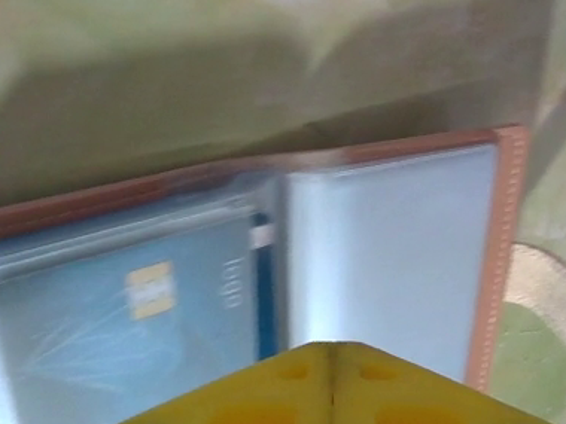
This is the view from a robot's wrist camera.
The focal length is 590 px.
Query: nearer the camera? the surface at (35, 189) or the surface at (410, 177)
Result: The surface at (35, 189)
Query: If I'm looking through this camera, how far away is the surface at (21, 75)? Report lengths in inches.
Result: 4.0 inches
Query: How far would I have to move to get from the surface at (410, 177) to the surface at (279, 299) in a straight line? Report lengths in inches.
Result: 1.7 inches
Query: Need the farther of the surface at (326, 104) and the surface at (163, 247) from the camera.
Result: The surface at (326, 104)
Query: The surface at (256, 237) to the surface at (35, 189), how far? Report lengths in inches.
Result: 1.7 inches
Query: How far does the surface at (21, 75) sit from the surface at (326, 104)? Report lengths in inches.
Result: 2.6 inches
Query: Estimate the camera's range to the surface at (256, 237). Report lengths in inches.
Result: 4.9 inches
